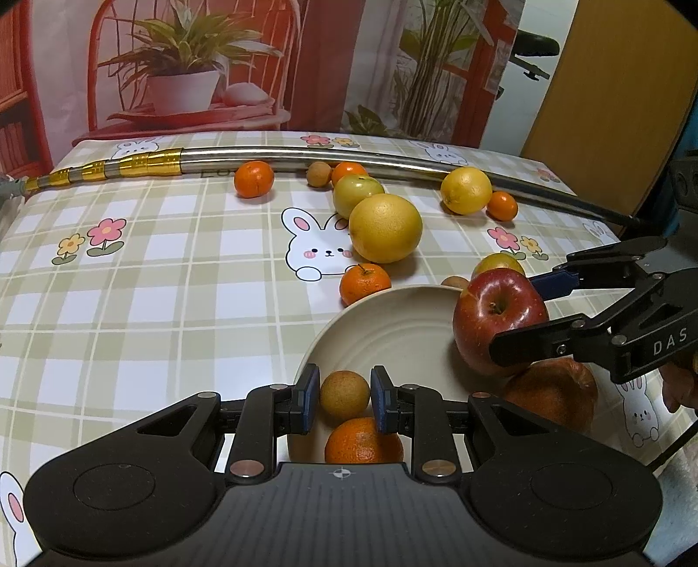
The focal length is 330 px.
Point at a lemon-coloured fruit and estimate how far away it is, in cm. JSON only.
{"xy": [345, 392], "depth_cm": 14.4}
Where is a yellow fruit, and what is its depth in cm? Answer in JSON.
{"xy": [384, 223], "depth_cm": 23.2}
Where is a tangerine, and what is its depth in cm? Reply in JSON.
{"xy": [354, 442], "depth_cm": 13.0}
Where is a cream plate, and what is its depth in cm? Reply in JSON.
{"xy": [401, 329], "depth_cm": 21.3}
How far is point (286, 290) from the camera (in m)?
0.23
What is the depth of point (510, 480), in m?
0.05
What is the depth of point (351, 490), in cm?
5.2
